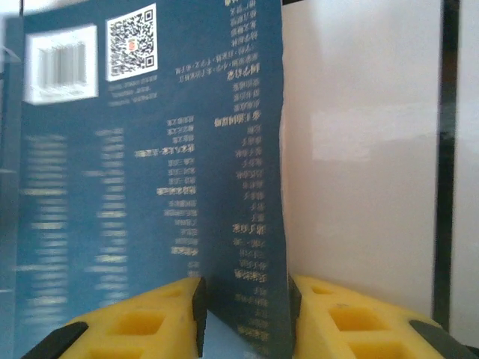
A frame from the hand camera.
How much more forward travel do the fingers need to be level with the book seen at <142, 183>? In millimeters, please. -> 30 millimeters
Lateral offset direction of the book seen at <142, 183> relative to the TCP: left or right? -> left
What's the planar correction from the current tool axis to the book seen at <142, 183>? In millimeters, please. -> left 38 millimeters, up 23 millimeters
